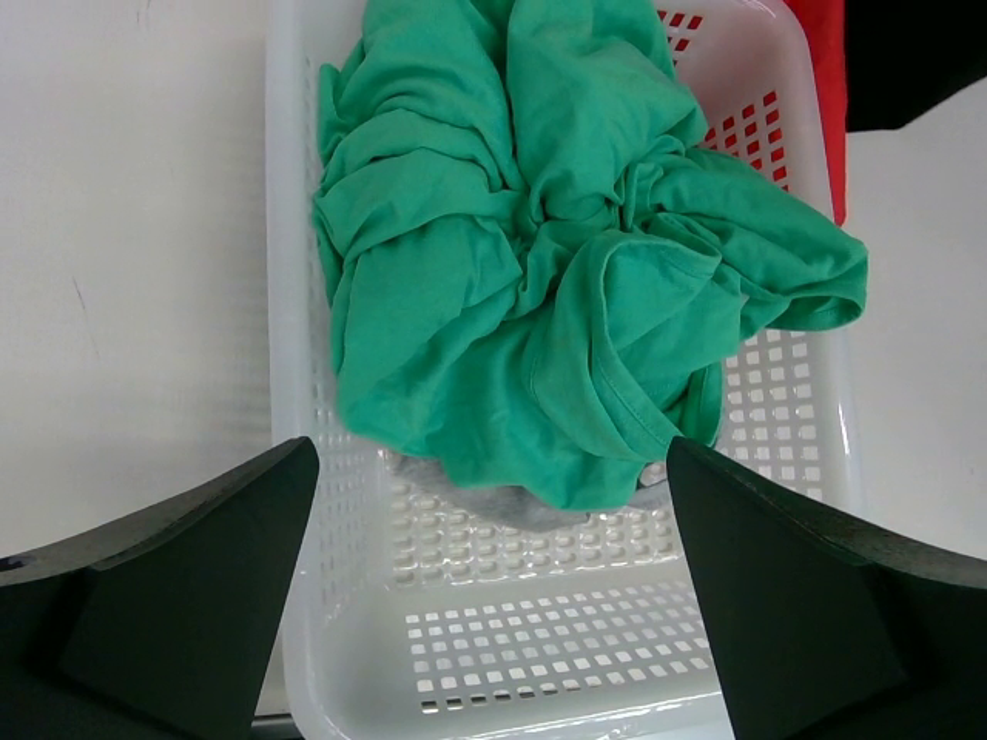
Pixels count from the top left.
lateral offset of the white basket at (540, 648) from the gripper fingers?
[A] 22 millimetres left
[B] 22 millimetres right
B
